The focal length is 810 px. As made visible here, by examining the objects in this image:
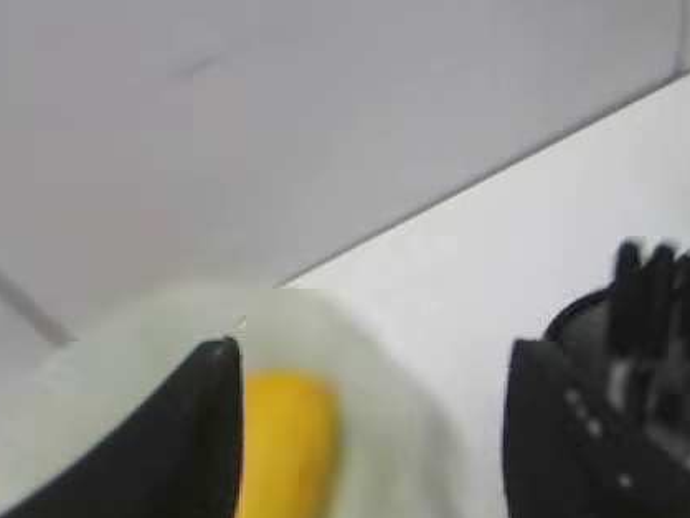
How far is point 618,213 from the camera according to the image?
1.446ft

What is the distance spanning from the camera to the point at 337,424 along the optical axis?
0.387m

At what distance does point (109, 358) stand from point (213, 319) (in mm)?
57

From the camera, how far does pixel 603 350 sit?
0.988 feet

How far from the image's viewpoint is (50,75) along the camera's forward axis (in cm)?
31.0

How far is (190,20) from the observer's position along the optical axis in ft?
1.039

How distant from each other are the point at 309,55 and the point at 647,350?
0.184 metres

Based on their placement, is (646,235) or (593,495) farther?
(646,235)

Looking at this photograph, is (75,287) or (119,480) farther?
(75,287)

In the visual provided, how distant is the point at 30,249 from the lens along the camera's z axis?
1.222 ft

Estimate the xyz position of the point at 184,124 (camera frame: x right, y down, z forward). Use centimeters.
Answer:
(-7.1, -5.9, 35.5)

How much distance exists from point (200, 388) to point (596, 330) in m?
0.236

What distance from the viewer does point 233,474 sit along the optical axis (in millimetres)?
116

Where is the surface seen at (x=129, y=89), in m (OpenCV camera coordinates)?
(-0.089, -0.070, 0.330)

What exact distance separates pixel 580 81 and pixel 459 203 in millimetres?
96

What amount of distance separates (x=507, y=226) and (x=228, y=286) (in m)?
0.158

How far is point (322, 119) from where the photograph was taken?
1.265 ft

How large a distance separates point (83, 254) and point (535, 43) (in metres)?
0.248

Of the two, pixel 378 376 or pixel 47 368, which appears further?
pixel 47 368

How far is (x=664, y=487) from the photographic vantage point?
81 millimetres

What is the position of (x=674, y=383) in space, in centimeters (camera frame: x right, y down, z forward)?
(11.0, 4.1, 27.8)

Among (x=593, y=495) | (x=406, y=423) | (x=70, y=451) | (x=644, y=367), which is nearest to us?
(x=593, y=495)

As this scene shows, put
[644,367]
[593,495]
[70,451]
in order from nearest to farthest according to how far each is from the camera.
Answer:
[593,495]
[644,367]
[70,451]
